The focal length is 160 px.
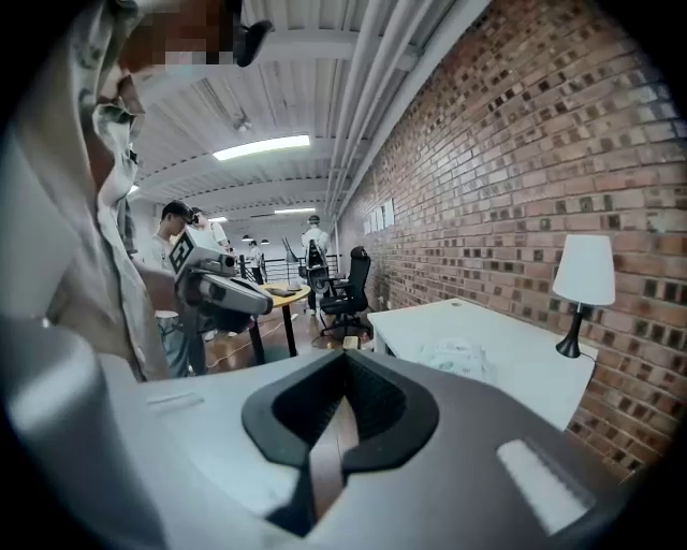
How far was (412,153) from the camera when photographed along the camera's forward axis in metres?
1.130

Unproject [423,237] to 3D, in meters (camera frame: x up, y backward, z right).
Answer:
(0.263, -1.191, 0.606)

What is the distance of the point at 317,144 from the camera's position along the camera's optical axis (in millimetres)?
2214

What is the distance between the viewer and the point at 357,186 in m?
2.860

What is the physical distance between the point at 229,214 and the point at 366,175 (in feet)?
14.646

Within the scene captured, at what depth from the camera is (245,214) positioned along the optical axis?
438.3 cm

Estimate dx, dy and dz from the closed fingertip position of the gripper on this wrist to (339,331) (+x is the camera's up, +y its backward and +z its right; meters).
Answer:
(-0.754, -1.990, -0.082)

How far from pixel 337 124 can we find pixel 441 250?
2275mm

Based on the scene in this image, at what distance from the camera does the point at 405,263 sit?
1512mm

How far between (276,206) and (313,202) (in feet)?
3.771

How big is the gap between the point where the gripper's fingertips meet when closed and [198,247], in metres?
0.229

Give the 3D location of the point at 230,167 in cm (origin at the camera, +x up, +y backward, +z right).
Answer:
(175.0, -209.3, -194.8)

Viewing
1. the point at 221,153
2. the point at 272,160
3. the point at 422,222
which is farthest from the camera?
the point at 272,160

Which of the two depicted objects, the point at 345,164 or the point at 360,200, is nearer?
the point at 345,164

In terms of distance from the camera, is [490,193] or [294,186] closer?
[490,193]

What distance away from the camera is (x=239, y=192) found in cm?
341.0

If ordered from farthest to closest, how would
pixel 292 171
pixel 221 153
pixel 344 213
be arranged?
pixel 344 213, pixel 292 171, pixel 221 153

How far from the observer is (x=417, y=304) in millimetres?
1354

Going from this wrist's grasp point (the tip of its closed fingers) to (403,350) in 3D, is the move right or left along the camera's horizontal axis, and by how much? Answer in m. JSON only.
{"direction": "right", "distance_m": 0.193}

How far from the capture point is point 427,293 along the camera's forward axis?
3.908 ft

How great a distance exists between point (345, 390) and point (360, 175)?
3.135m

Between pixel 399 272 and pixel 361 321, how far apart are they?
1.045 m

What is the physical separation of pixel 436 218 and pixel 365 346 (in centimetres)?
128.5

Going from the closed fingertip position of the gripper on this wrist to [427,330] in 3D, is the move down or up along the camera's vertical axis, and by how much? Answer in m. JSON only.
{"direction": "down", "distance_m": 0.184}

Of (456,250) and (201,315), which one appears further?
(456,250)

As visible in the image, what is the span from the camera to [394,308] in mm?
1825

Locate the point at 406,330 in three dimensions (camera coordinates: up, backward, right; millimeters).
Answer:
(-240, -616, 244)
